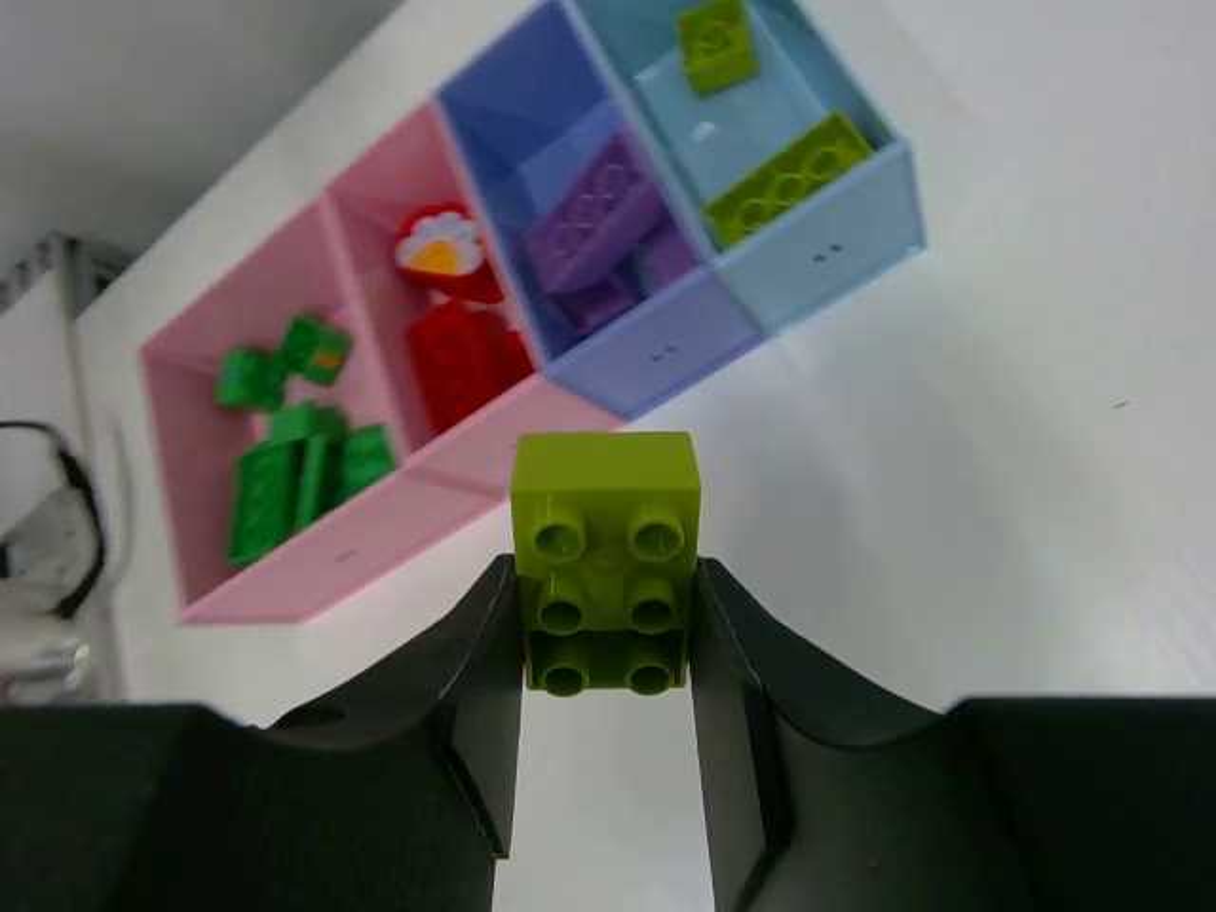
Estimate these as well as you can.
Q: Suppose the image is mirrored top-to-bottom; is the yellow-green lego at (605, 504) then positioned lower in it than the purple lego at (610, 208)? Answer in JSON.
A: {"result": "no"}
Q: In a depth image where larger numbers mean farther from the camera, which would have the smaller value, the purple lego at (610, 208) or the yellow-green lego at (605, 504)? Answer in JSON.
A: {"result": "the yellow-green lego"}
